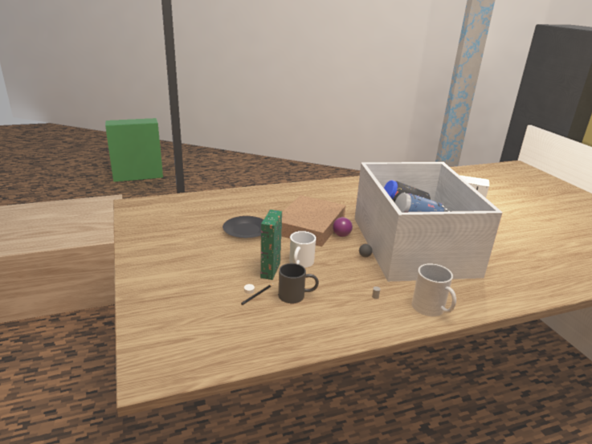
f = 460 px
### Depth to point column 375, row 204, please.
A) 145 cm
B) 278 cm
A)

### Depth to the plate seen at column 243, row 226, please.
A) 232 cm
B) 76 cm
C) 160 cm
D) 110 cm
C)

### Depth to point column 448, row 144, please.
A) 179 cm
B) 268 cm
B)

